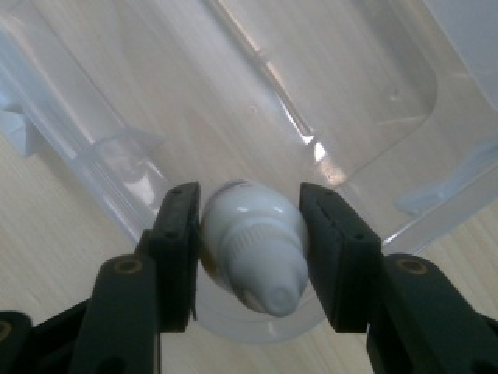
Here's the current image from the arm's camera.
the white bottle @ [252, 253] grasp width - 27 mm
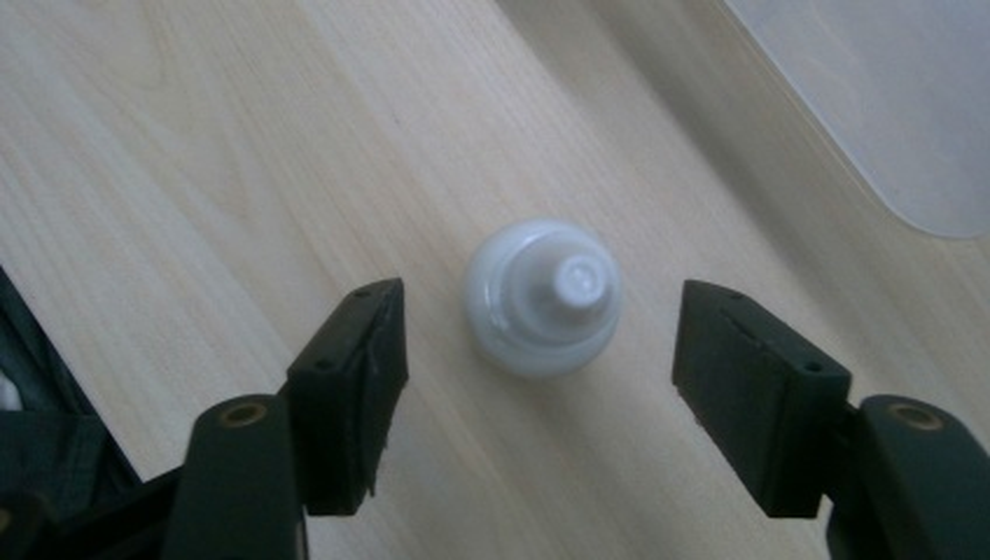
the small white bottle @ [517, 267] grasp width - 43 mm
